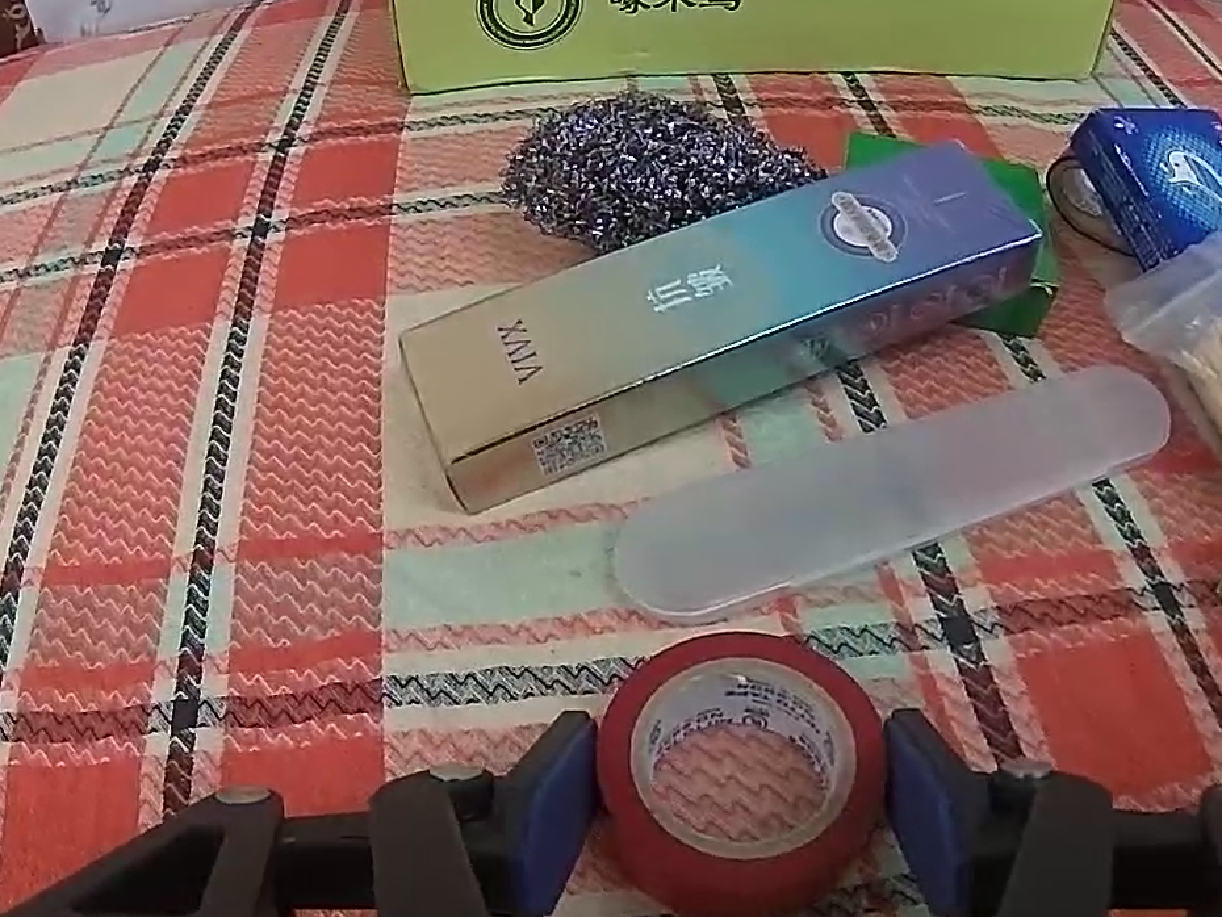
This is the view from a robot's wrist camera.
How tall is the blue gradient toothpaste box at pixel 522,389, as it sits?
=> About 4.1 cm.
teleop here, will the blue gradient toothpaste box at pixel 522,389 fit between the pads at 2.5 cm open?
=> Nope.
